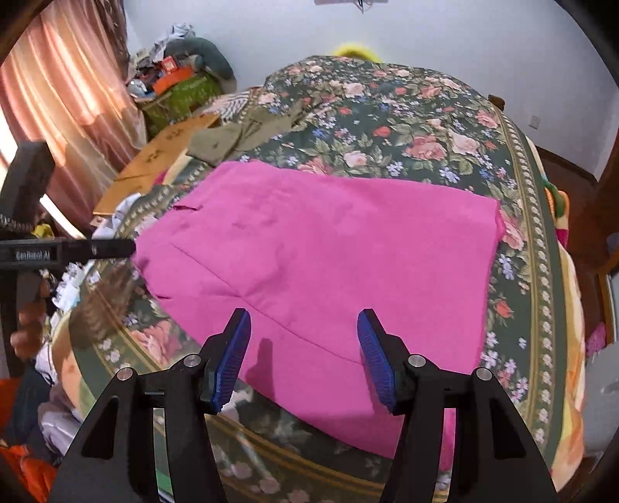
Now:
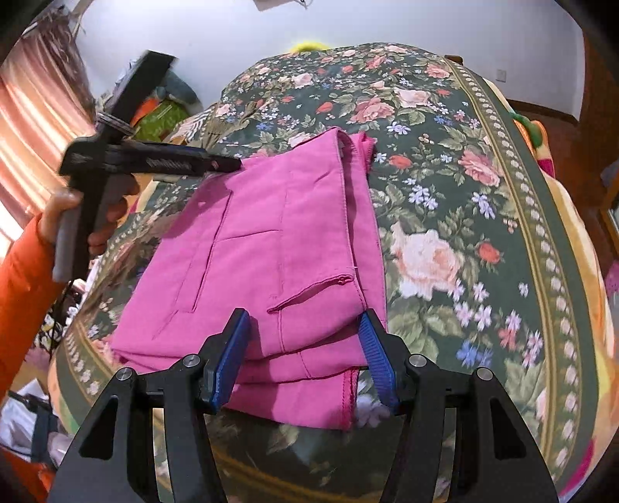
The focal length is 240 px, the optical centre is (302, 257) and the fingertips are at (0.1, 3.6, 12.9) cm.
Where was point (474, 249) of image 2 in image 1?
[493, 304]
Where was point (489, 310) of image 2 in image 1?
[495, 355]
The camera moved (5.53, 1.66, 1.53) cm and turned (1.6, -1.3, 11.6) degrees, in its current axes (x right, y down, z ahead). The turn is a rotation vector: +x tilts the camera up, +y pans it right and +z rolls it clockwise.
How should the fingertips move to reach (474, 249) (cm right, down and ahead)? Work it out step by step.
Match in image 1: (493, 304)
Lens distortion: too large to triangulate
Estimated depth ≈ 14.2 cm
Right of the camera ≈ 12.6 cm
Down from the camera ≈ -0.6 cm
From the fingertips = (right, down, depth) - fingertips = (12.6, -0.6, 14.2) - (0.1, 3.6, 12.9) = (12.5, -4.2, 1.3) cm
Is that point where the fingertips would close? no
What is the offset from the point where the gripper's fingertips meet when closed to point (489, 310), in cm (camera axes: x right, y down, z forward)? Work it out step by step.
Match in image 1: (495, 355)
Lens distortion: too large to triangulate
Estimated depth ≈ 11.6 cm
Right of the camera ≈ 12.0 cm
Down from the camera ≈ 3.4 cm
From the fingertips = (right, down, depth) - fingertips = (12.0, 3.4, 11.6) - (0.1, 3.6, 12.9) = (11.9, -0.2, -1.3) cm
Is that point where the fingertips would close? no
